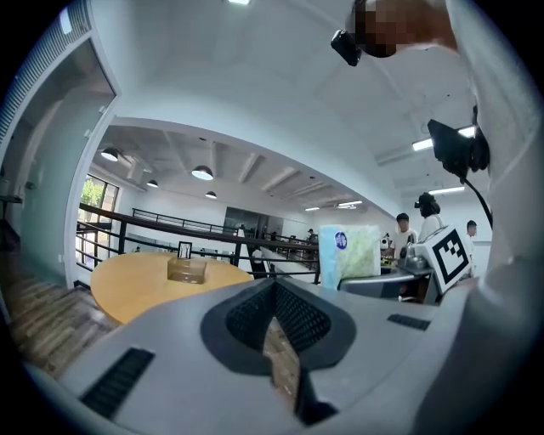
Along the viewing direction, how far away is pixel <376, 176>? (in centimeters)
249.8 centimeters
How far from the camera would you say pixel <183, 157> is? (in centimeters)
364.3 centimeters
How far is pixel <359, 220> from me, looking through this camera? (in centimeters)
481.0 centimeters
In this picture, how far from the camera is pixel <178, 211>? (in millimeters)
4443 millimeters
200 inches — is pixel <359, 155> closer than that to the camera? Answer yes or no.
yes
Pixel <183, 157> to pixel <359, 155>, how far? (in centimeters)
508.6 centimeters
